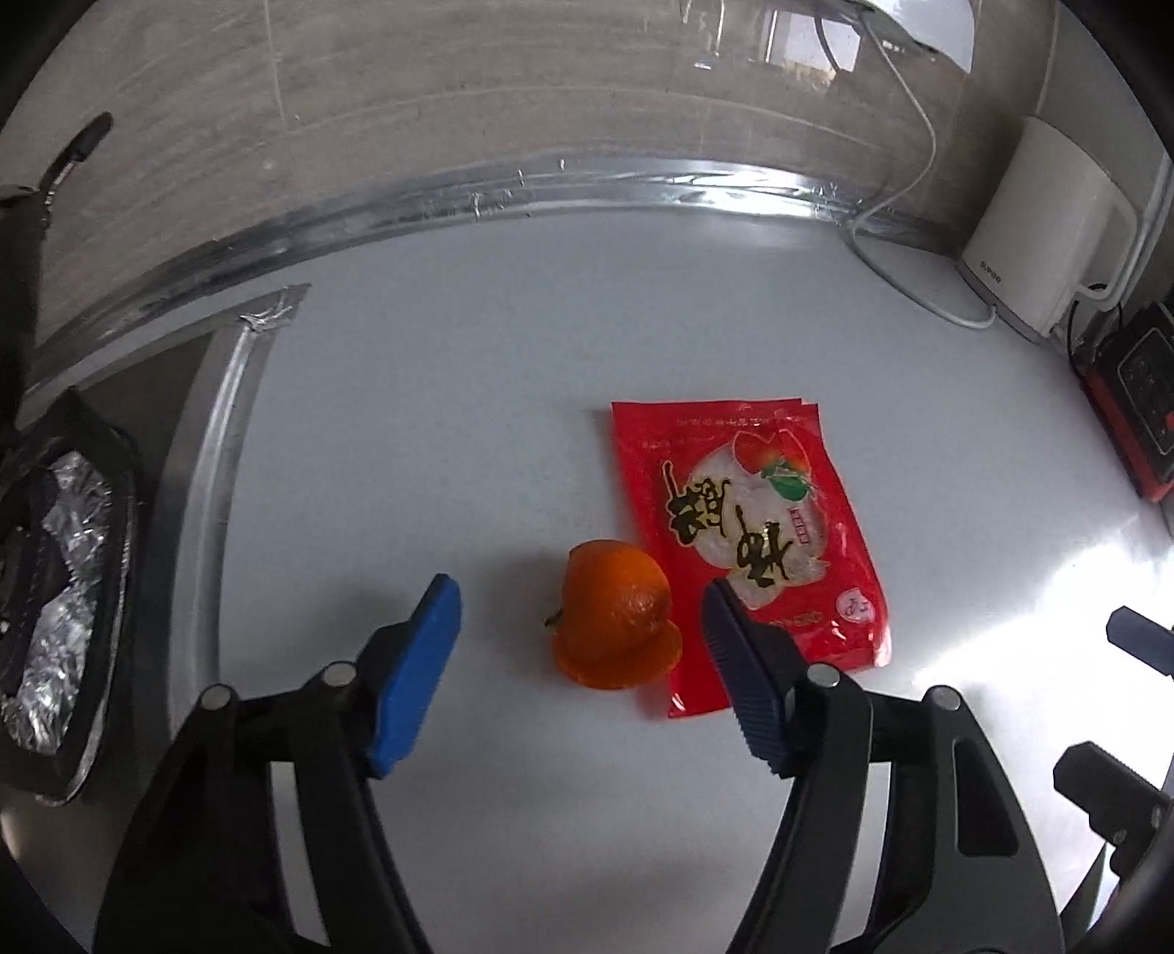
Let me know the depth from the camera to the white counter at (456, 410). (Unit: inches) 6.9 in.
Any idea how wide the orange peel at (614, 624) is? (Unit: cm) 3.1 cm.
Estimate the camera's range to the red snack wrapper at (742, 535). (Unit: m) 0.145 m.
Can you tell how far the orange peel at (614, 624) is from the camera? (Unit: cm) 10.9 cm.
